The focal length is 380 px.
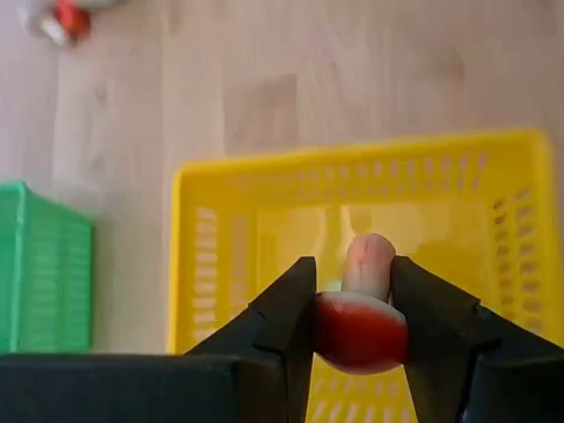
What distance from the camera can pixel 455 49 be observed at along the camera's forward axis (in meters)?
0.195

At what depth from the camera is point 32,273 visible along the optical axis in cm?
21.2

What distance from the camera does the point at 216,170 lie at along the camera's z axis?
0.566 feet

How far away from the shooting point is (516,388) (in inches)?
1.81

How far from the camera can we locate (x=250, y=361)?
4.3cm

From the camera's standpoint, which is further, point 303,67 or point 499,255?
point 303,67

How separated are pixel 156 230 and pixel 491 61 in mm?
216

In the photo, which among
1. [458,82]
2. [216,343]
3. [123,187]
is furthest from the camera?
[123,187]

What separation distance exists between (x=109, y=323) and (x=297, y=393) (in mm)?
211

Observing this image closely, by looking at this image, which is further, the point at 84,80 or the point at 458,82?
the point at 84,80

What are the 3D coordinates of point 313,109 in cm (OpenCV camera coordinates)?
(1.8, -5.9, 22.1)

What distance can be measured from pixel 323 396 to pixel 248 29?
8.55 inches

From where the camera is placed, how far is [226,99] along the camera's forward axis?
24.4cm

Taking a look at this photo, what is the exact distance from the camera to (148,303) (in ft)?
0.792

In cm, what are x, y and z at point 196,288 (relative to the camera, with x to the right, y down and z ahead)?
(-3.8, 3.5, 17.8)

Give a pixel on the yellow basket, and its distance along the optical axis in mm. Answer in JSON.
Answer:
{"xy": [212, 212], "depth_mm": 191}

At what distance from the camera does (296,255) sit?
0.207 metres

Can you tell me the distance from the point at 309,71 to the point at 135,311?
181mm
